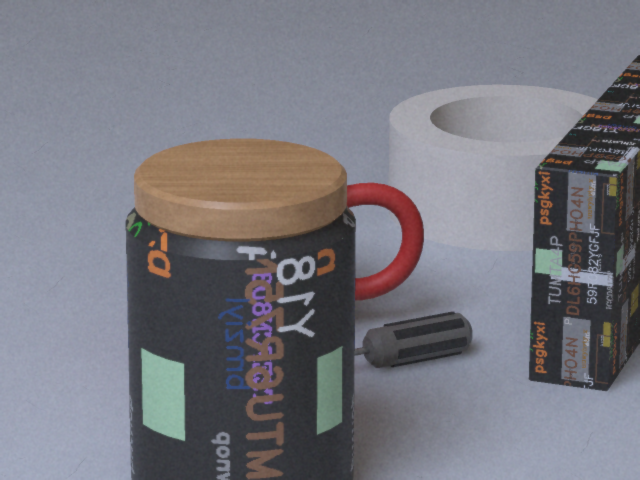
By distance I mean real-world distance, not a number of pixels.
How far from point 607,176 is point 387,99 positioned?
17.10 inches

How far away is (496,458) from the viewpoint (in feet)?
3.646

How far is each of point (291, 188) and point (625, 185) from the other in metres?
0.196

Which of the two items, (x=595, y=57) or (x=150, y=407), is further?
(x=595, y=57)

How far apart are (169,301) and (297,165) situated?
2.85 inches

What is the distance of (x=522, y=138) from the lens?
141.6 cm

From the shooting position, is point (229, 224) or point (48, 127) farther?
point (48, 127)

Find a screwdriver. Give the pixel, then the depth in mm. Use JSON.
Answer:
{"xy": [416, 340], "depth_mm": 1195}

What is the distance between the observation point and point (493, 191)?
4.352 ft

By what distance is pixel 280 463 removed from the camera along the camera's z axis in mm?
1036

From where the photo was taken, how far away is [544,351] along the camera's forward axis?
1178 mm

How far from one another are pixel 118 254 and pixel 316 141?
19.9 cm

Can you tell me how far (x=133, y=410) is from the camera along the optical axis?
1.057 metres

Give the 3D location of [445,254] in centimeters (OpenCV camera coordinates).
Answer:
(6.0, 0.7, 133.1)

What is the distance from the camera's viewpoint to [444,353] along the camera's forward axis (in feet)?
3.954

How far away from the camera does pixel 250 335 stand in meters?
1.016

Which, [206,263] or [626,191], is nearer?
[206,263]

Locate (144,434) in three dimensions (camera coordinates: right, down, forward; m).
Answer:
(-0.066, 0.073, 1.050)
